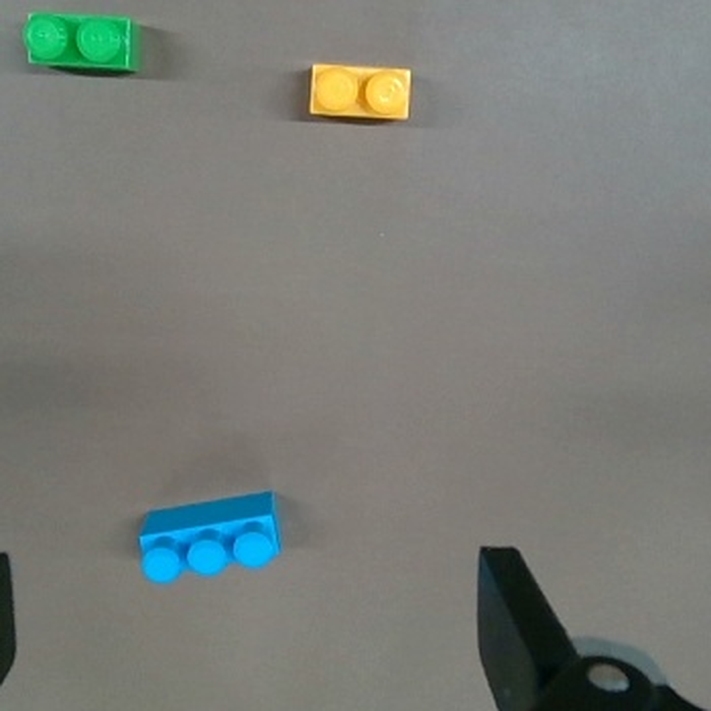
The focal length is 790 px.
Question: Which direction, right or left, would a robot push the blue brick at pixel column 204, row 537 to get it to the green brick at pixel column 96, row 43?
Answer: left

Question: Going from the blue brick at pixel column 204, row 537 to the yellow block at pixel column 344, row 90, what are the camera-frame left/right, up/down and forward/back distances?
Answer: 3.7 inches right; 11.8 inches up; 2.3 inches back

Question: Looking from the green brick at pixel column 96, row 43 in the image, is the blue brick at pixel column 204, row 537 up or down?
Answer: down

